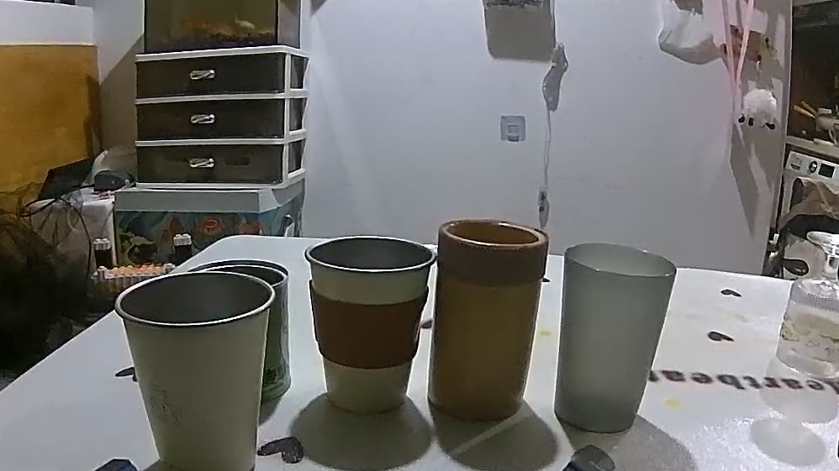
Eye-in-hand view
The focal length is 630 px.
If the arm must stay on the far side of the frosted grey tumbler from the brown-sleeved cup at pixel (370, 325), which side of the frosted grey tumbler should it be on, right or left?
Answer:
right
Put a dot at the midpoint of the frosted grey tumbler and the brown-sleeved cup at pixel (370, 325): is the brown-sleeved cup at pixel (370, 325) to the dot's left or right?
Answer:
left
